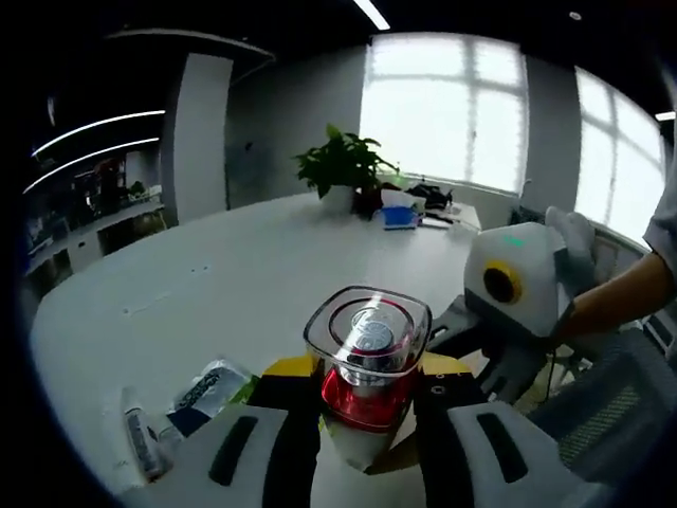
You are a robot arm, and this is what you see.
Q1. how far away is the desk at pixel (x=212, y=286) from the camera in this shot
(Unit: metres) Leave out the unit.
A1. 0.363

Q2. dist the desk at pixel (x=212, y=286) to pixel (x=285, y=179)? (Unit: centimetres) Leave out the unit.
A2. 247.7

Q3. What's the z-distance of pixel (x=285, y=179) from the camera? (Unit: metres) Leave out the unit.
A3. 2.517

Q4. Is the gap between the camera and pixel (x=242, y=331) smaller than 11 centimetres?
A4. No.

